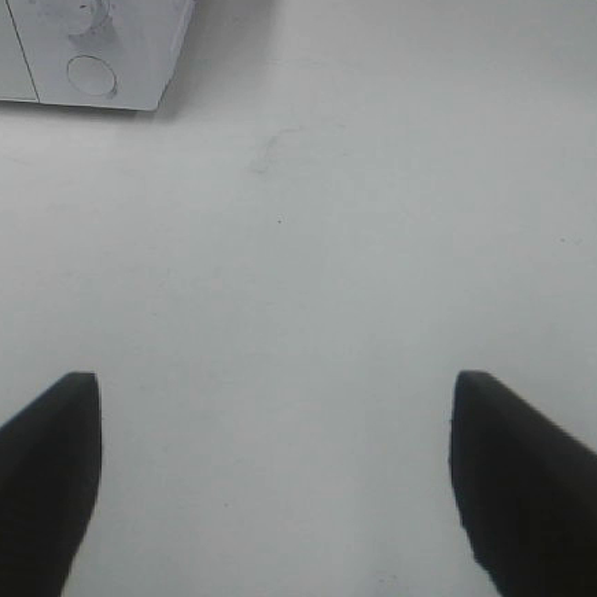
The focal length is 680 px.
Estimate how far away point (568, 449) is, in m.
0.092
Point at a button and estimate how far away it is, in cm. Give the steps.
Pixel: (89, 74)
Opposite edges: (67, 76), (114, 76)
Span in pixels = 114 - 67 = 47 px
Real span: about 3.5 cm
Distance = focal length * real span / span in pixels = 680 * 3.5 / 47 = 50.6 cm
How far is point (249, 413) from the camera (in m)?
0.377
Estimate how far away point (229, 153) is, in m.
0.516
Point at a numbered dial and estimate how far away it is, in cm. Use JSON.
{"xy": [72, 3], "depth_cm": 44.1}
